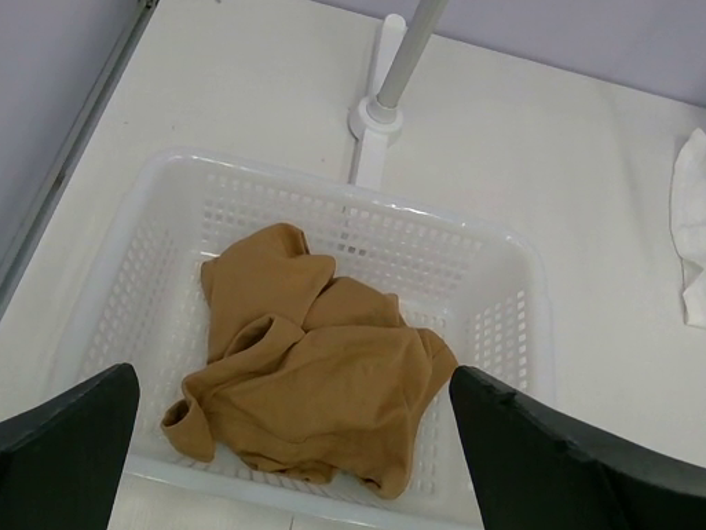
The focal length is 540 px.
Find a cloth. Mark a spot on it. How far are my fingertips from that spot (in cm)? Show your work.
Where the fingertips would meet: at (299, 374), depth ~ 14.9 cm
Cloth: at (318, 383), depth ~ 40.9 cm
Ahead = object depth - fingertip depth = 40.9 - 14.9 = 26.0 cm
Right of the fingertips ~ 1.1 cm
Down from the fingertips ~ 4.0 cm
Total distance = sqrt(ahead**2 + right**2 + down**2) = sqrt(26.0**2 + 1.1**2 + 4.0**2) = 26.3 cm
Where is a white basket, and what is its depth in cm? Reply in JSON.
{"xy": [467, 280], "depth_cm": 50.1}
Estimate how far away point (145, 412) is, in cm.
44.4
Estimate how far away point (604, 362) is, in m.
0.546
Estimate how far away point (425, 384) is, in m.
0.457
